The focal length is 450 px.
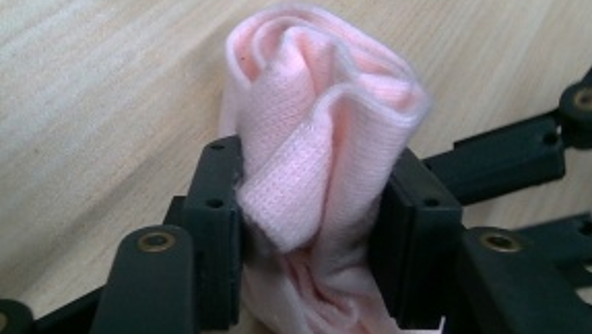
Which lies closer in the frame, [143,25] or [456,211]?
[456,211]

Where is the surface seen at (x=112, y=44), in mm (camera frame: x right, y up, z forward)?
(-45, 30, 109)

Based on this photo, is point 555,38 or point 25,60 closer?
point 25,60

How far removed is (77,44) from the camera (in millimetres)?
105

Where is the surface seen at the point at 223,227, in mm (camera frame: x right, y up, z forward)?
(-12, -10, 73)

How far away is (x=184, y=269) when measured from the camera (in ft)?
0.21

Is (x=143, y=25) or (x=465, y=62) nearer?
(x=143, y=25)

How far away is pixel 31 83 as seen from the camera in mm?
98

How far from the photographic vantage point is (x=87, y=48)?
0.347 feet

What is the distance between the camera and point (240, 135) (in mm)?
99

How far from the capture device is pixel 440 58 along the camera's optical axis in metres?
0.16

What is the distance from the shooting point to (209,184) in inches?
3.18

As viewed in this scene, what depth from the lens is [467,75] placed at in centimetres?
16.9

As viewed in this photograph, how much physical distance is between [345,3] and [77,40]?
85 mm

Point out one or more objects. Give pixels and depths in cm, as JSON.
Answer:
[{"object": "cloth", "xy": [320, 145], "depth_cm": 8.7}]

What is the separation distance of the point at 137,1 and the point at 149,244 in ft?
0.24

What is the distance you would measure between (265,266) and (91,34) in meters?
0.07
